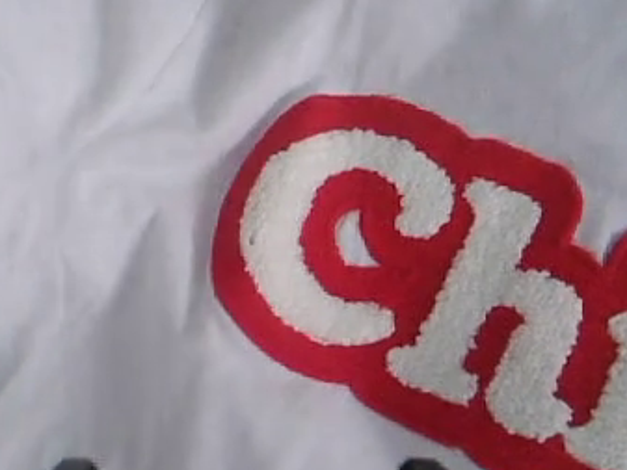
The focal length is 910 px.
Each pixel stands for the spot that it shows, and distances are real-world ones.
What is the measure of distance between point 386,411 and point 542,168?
82mm

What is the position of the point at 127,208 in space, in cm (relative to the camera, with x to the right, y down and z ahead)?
(-5.8, -0.8, 28.5)

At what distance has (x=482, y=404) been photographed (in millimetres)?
251

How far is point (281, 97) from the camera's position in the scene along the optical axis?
0.287 metres

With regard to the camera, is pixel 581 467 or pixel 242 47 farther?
pixel 242 47

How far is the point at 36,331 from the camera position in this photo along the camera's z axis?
0.282 meters

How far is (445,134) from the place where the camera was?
0.898ft

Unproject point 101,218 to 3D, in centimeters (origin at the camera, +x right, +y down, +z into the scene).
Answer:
(-6.7, -0.5, 28.5)

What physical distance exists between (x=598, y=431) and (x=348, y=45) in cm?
13.5

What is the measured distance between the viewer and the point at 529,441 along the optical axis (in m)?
0.247

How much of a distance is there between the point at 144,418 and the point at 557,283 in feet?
0.406

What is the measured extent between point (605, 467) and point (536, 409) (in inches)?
0.86

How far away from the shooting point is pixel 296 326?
265 millimetres

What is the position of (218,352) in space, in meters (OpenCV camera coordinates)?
(-0.028, 0.034, 0.266)

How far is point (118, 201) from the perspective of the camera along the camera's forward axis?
0.286 metres

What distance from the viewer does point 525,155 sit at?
0.268m

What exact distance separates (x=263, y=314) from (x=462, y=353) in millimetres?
58

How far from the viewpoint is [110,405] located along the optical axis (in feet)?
0.887

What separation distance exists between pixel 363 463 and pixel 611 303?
0.080 meters
